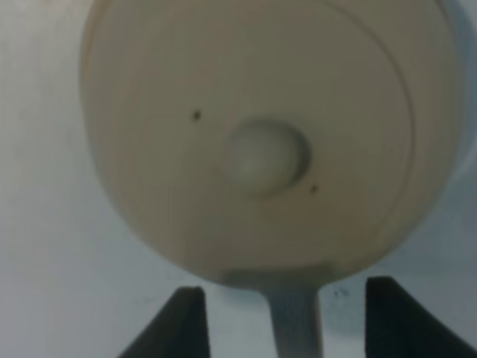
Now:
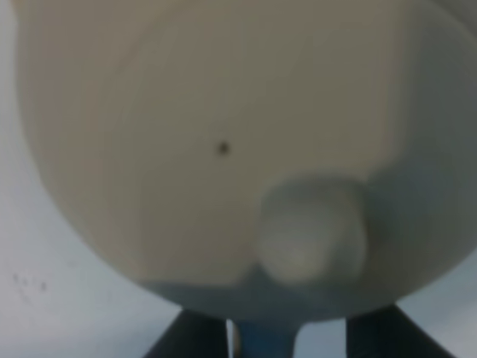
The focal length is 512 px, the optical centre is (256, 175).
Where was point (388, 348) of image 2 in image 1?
on the gripper
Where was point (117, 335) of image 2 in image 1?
out of view
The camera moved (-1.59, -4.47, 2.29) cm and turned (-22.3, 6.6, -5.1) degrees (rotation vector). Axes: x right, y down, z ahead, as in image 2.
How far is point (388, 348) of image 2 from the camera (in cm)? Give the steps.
In image 1: it moves with the camera, so can't triangulate
Depth ~ 8.6 cm
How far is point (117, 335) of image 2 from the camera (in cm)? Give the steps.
In image 1: out of view, so can't triangulate
Depth ~ 20.5 cm
